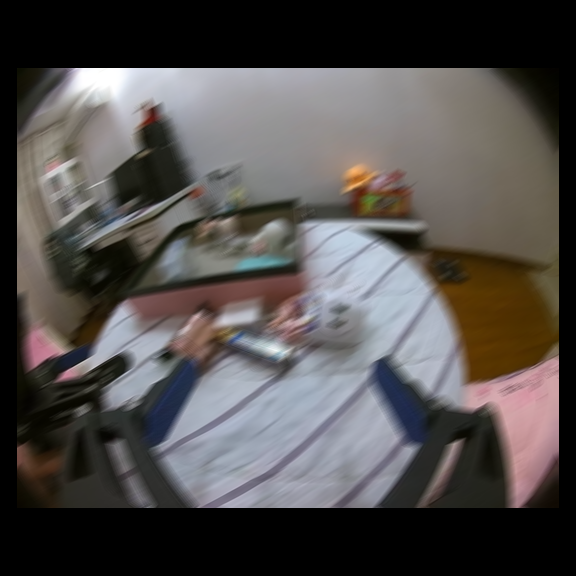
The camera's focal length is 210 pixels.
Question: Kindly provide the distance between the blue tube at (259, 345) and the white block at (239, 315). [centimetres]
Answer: 5 cm

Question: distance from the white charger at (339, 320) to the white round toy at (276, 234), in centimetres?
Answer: 15 cm

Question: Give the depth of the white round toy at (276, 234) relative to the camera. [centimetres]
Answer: 26 cm

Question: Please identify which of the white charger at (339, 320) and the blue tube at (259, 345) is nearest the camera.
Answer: the white charger

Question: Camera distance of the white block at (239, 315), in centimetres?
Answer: 23 cm

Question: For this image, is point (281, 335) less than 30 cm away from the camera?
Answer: yes

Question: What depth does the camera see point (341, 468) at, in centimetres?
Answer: 12 cm

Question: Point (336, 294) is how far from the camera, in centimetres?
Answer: 20 cm

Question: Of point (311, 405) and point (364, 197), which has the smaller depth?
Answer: point (311, 405)

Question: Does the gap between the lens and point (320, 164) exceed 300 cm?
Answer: no

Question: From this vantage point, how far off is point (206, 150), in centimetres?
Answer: 111 cm

